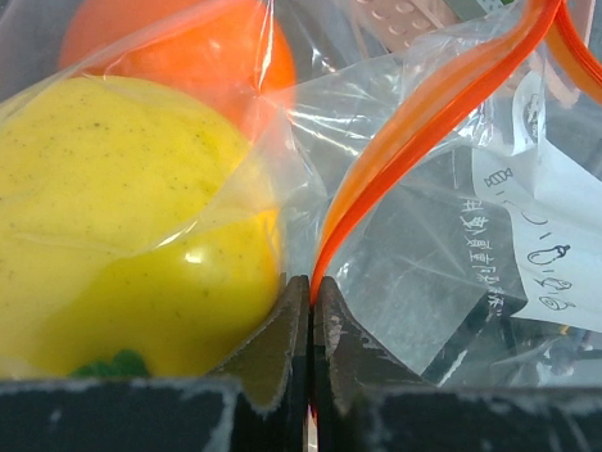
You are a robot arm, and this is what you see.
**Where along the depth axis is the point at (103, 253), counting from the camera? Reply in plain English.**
The point at (103, 253) sits 104 millimetres from the camera.

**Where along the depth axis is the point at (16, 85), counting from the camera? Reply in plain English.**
The distance from the camera to the point at (16, 85) is 170 millimetres.

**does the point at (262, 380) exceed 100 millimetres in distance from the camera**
no

